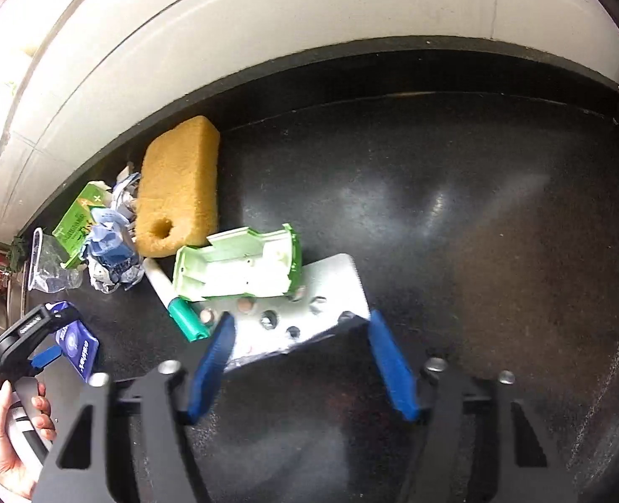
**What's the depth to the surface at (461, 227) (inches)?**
4.7 in

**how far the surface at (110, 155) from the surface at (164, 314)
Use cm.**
15.7 cm

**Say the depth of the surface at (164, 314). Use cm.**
16.3 cm

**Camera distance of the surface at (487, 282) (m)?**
0.110 m

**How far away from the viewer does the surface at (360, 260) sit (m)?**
0.133 m

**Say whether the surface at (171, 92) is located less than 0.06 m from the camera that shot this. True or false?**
False

